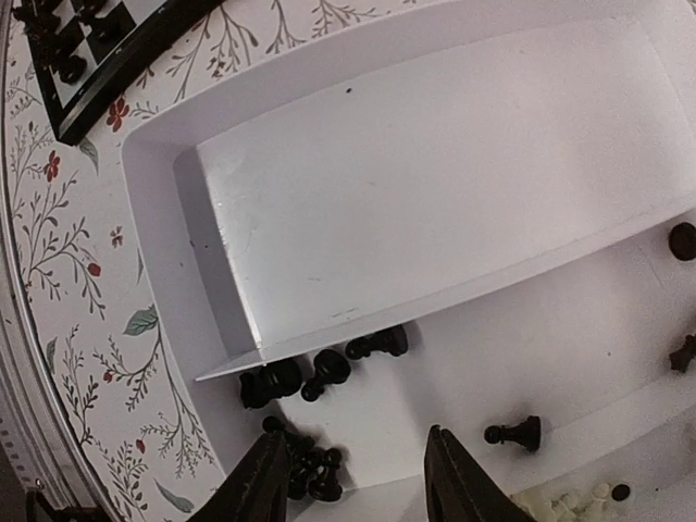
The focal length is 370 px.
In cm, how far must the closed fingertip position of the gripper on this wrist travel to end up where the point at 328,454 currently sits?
6.7

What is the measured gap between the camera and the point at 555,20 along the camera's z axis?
130mm

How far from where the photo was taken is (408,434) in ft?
0.48

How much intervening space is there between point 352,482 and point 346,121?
0.16 meters

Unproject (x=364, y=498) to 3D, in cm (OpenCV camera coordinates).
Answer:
(0.7, 10.8, 14.2)

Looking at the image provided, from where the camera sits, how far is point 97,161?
17.1 centimetres

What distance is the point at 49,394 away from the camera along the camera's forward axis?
0.595 feet

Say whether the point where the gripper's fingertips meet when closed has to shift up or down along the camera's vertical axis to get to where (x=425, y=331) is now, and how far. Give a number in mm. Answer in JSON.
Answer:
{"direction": "up", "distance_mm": 23}

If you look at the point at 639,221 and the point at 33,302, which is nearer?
the point at 639,221

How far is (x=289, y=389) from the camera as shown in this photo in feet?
0.47

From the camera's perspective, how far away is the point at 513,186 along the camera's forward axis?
0.14 metres

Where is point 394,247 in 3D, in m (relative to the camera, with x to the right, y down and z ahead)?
(0.018, -0.004, 0.147)

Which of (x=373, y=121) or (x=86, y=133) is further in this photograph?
(x=86, y=133)

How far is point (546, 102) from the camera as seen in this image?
137 mm

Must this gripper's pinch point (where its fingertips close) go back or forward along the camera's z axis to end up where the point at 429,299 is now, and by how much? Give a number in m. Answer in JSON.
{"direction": "forward", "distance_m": 0.048}

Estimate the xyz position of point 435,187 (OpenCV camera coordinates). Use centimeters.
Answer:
(3.5, -2.8, 14.4)

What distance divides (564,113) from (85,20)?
26.5 centimetres

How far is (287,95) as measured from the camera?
5.76 inches

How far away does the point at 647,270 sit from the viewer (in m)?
0.13

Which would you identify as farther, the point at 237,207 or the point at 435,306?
the point at 237,207

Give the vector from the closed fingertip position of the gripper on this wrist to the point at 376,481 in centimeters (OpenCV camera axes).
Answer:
(1.1, 5.0, 5.6)

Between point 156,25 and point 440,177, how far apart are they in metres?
0.16

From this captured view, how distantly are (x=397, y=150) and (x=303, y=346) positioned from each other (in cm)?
8.6

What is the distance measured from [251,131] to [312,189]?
4.1cm

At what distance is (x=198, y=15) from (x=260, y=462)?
0.669ft
